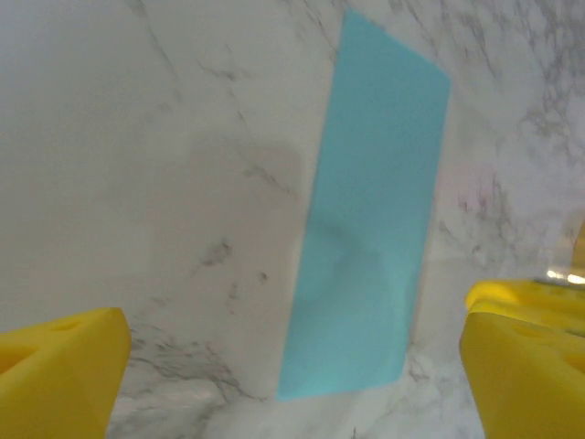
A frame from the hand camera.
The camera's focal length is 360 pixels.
Weighing the spot at (422,275) against the spot at (89,147) for camera distance, the nearer is the spot at (89,147).
Between the spot at (438,399) and the spot at (539,109), the one more in the foreground is the spot at (438,399).
Comparing the spot at (465,307) and the spot at (291,326), the smaller distance from the camera belongs to the spot at (291,326).
The segment joining the spot at (89,147) and the spot at (465,307) has a length of 11.2 inches.
